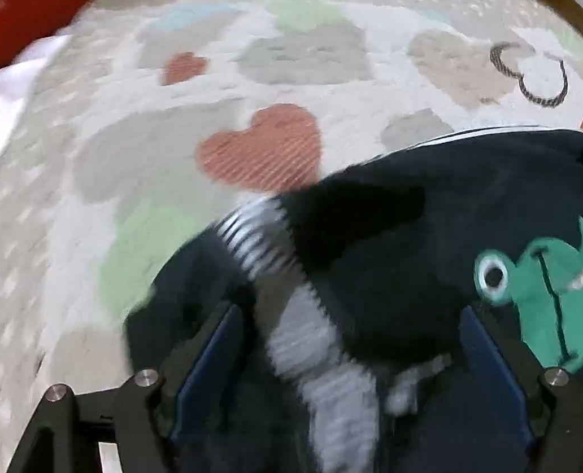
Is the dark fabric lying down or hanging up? The dark fabric is lying down on the patterned cover.
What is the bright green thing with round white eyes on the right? It is a cartoon-like creature design on the dark fabric.
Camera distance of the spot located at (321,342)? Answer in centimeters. It's roughly 16.9 cm from the lens.
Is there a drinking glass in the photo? No, there isn't.
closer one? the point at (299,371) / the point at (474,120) The point at (299,371) is nearer the lens.
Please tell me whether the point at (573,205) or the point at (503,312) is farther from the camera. the point at (573,205)
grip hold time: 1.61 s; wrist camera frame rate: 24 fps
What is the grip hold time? The grip hold time is 1.61 s.
